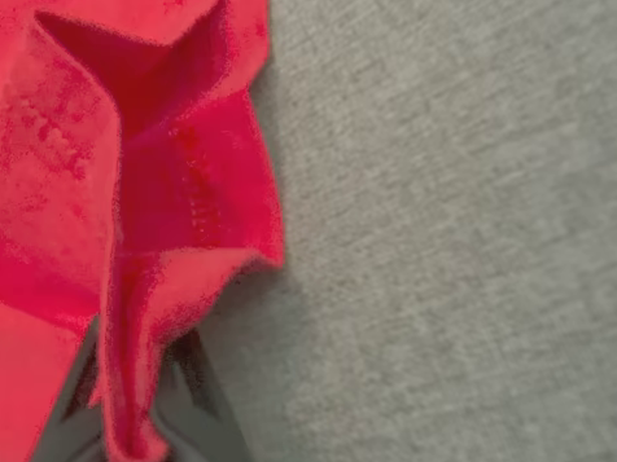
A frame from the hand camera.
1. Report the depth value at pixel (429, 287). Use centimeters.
Approximately 10.3 cm.
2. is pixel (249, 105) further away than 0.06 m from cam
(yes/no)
Yes.
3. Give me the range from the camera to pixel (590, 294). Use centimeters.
Approximately 9.5 cm.
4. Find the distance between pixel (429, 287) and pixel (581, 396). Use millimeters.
Approximately 23 mm.
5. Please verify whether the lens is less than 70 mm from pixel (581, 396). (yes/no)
No.
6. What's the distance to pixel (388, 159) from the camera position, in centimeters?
Approximately 11.3 cm.
